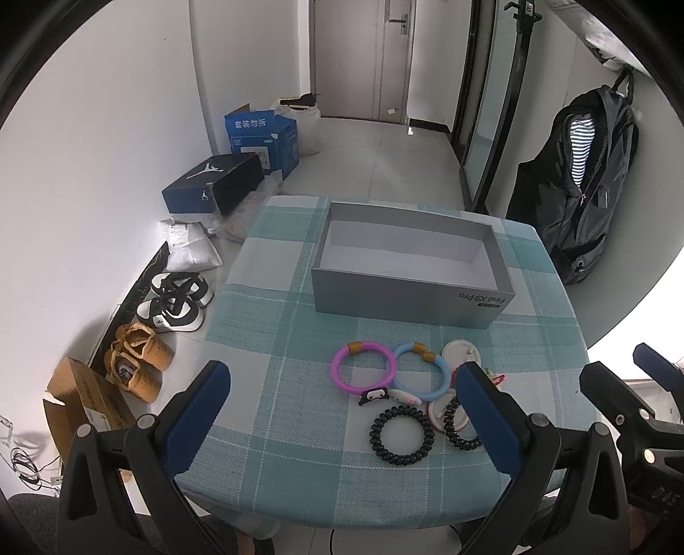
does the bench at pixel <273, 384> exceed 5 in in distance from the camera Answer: Yes.
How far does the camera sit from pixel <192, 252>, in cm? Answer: Around 80.6 cm.
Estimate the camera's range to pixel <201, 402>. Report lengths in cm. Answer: About 7.8 cm.
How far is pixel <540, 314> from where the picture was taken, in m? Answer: Depth: 0.253 m.
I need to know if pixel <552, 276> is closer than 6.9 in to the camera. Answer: No.
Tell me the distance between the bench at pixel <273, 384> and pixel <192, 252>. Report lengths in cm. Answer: Best guess: 78.3 cm.
